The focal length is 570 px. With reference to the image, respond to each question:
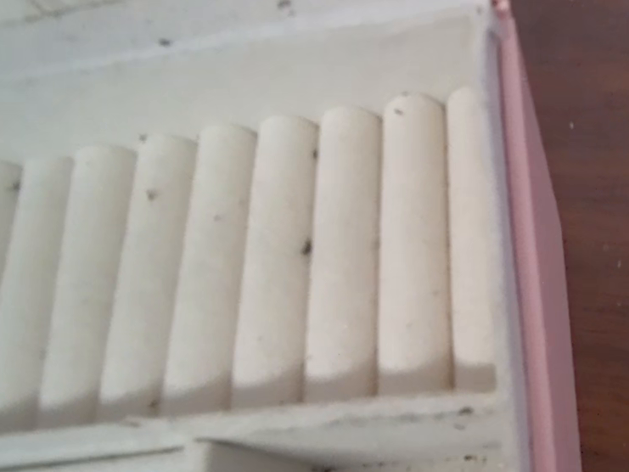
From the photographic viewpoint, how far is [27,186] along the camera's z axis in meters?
0.150

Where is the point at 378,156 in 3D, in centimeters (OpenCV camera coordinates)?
(1.3, -1.4, 11.8)

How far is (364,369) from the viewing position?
10.1 centimetres

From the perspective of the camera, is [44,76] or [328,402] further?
[44,76]

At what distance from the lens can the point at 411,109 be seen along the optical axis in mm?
116

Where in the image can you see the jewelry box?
[541,258]

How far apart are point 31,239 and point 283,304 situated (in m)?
0.058

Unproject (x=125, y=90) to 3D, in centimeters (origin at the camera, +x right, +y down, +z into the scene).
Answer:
(-3.3, -2.5, 13.6)

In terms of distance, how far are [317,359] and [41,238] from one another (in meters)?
0.067

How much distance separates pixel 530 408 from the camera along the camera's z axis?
0.073 meters

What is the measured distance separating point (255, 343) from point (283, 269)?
1.4 centimetres

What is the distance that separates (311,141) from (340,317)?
3.7cm

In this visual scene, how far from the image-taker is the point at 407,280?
10.2 centimetres

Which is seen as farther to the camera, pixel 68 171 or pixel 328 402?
pixel 68 171

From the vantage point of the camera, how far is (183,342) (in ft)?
0.392

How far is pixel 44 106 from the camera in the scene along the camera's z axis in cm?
14.4

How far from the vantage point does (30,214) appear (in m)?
0.147
